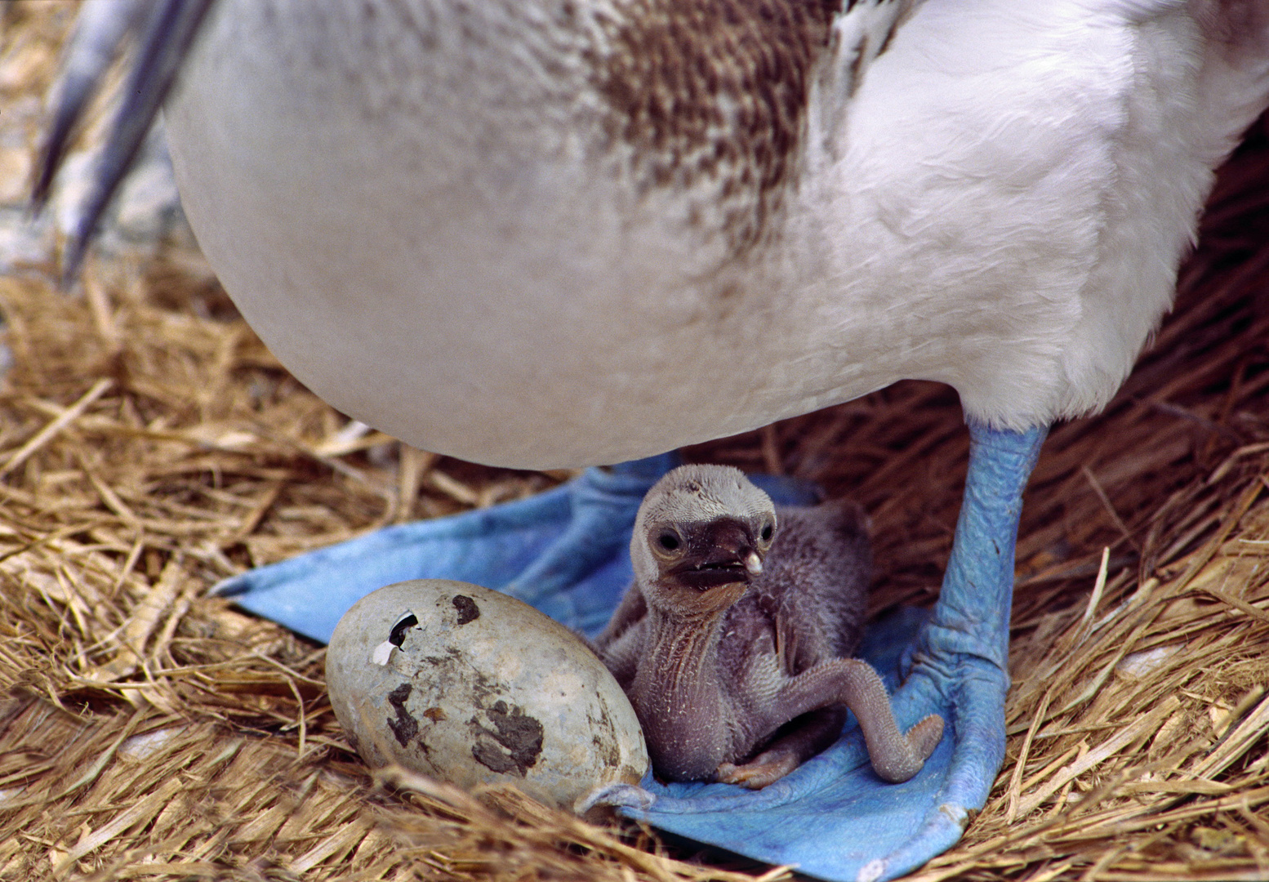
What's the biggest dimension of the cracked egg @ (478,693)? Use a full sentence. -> The physical length of the cracked egg @ (478,693) comes to roughly 60 mm.
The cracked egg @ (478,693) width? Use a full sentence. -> The real width of the cracked egg @ (478,693) is roughly 34 mm.
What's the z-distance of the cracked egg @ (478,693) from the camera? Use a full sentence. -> The z-distance from the camera to the cracked egg @ (478,693) is 311 mm.
